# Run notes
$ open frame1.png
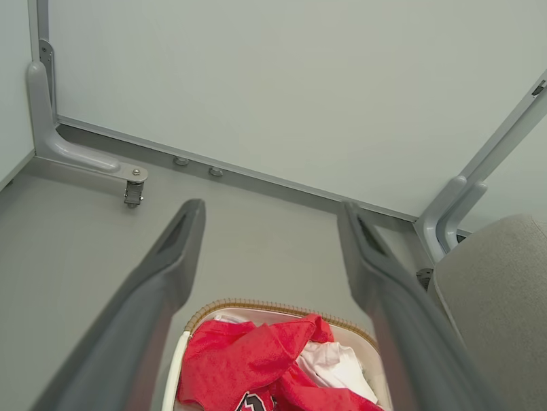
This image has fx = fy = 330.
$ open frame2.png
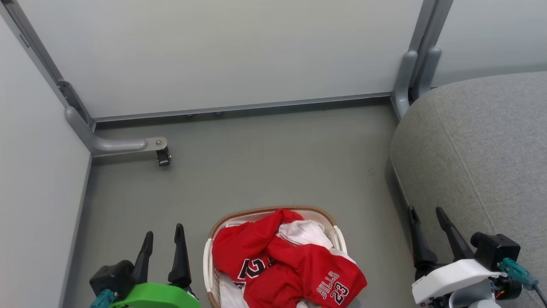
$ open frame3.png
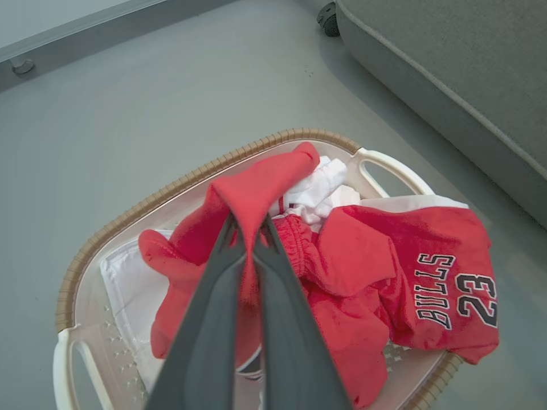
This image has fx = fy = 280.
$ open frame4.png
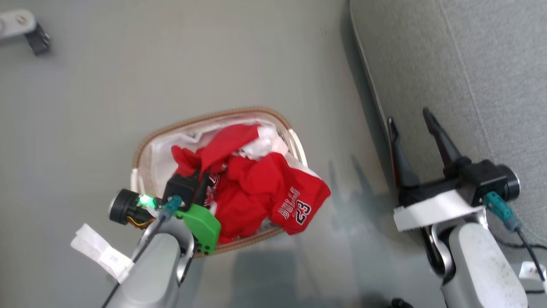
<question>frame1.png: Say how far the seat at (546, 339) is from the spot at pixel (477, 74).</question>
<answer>Around 19.4 inches.</answer>
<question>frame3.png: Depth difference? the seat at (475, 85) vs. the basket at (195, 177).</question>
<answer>The seat at (475, 85) is 3.9 inches farther back.</answer>
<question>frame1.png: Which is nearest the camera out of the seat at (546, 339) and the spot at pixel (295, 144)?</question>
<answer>The seat at (546, 339), I think.</answer>
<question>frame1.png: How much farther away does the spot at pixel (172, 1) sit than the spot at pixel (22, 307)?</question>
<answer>2.8 inches farther.</answer>
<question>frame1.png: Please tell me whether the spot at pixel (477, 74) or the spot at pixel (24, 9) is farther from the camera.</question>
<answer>I'd go with the spot at pixel (477, 74).</answer>
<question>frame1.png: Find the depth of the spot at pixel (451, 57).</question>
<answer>The spot at pixel (451, 57) sits about 25.0 inches away.</answer>
